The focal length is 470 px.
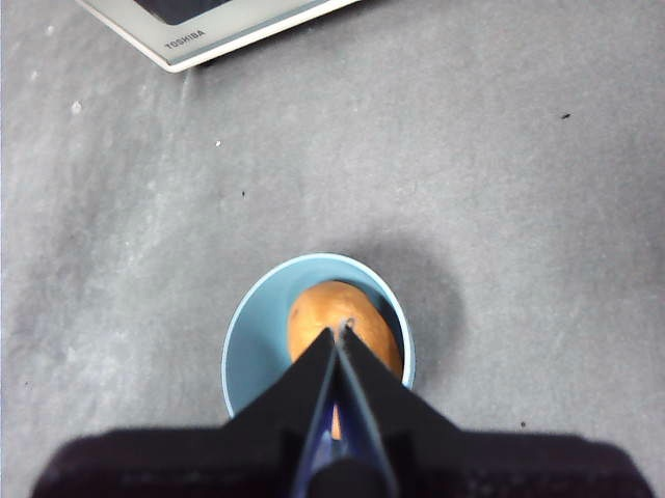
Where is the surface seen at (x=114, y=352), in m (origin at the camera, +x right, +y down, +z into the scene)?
(-0.196, 0.091, 0.408)

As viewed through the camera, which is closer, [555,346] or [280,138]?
[555,346]

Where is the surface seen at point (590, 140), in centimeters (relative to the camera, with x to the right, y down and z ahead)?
(14.9, -6.4, 28.1)

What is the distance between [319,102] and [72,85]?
361 mm

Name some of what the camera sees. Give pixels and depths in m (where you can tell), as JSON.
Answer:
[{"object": "potato", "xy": [343, 316]}, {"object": "oven", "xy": [198, 35], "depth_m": 0.398}, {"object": "bowl", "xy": [255, 348], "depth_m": 0.303}]

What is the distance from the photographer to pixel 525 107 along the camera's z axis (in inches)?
12.02

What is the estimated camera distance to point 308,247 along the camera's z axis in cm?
35.1

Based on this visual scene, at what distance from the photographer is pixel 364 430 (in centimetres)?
8.7

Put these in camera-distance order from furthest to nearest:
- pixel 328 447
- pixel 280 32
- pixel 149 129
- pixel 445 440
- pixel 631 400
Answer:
pixel 149 129
pixel 280 32
pixel 631 400
pixel 328 447
pixel 445 440

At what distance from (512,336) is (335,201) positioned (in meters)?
0.157

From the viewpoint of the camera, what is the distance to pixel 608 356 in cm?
24.7

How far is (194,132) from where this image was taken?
1.454 ft

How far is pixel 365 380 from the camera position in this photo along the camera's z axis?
0.098 metres

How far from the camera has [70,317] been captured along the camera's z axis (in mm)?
447

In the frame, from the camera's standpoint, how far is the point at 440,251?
30.4 centimetres

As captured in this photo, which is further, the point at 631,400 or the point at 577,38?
the point at 577,38

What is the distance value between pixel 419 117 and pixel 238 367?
8.37 inches

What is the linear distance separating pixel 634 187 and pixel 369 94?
7.64 inches
